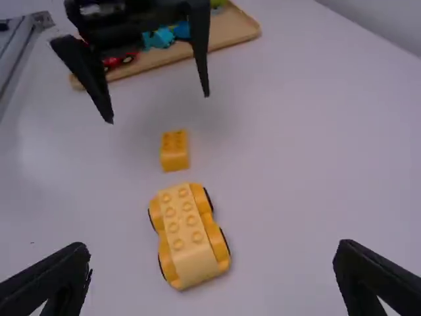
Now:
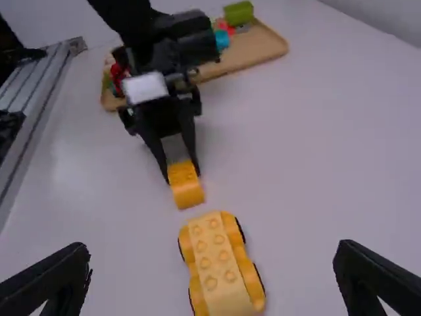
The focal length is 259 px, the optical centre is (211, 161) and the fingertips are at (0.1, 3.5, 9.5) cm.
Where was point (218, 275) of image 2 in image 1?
[185, 237]
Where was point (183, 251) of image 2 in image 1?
[153, 220]
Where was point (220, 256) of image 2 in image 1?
[187, 220]
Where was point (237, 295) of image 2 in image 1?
[203, 255]
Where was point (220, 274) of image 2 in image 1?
[187, 236]
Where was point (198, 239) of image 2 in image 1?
[167, 206]
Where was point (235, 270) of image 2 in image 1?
[202, 233]
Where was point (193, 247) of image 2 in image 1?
[162, 214]
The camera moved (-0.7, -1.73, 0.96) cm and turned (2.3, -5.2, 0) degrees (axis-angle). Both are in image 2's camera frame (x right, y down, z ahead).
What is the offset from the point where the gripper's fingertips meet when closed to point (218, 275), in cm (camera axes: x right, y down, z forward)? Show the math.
Same point in image 1: (185, 237)
Lens distortion: small
With the camera's turn undone = (185, 237) rotated by (-2.3, 5.2, 0) degrees = (208, 248)
Parallax in y = 248 - 275 = -27 px
Pixels from centre = 248 - 161 = 87 px
Depth = (focal length × move down - pixels from centre × move ahead) / parallax = (259 × (-1.73) - 87 × 0.96) / (-27) = (-448.07 - 83.52) / (-27) = -531.59 / (-27) = 19.7 cm
Right of the camera = (x - centre x) × depth / focal length = (218 - 211) × 19.7 / 259 = 0.5 cm
Down from the camera = (y - centre y) × depth / focal length = (275 - 161) × 19.7 / 259 = 8.7 cm
Offset = (right, down, depth) - fingertips = (0.5, 8.7, 19.7) - (0.1, 3.5, 9.5) = (0.4, 5.2, 10.2) cm
Is that point where the fingertips would close? no
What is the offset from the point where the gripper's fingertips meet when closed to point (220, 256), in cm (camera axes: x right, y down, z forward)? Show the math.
Same point in image 1: (187, 220)
Lens distortion: small
With the camera's turn undone = (187, 220) rotated by (-2.3, 5.2, 0) degrees = (210, 231)
Parallax in y = 231 - 256 = -25 px
Pixels from centre = 231 - 161 = 70 px
Depth = (focal length × move down - pixels from centre × move ahead) / parallax = (259 × (-1.73) - 70 × 0.96) / (-25) = (-448.07 - 67.2) / (-25) = -515.27 / (-25) = 20.6 cm
Right of the camera = (x - centre x) × depth / focal length = (220 - 211) × 20.6 / 259 = 0.7 cm
Down from the camera = (y - centre y) × depth / focal length = (256 - 161) × 20.6 / 259 = 7.6 cm
Offset = (right, down, depth) - fingertips = (0.7, 7.6, 20.6) - (0.1, 3.5, 9.5) = (0.6, 4.1, 11.1) cm
Is that point where the fingertips would close? no
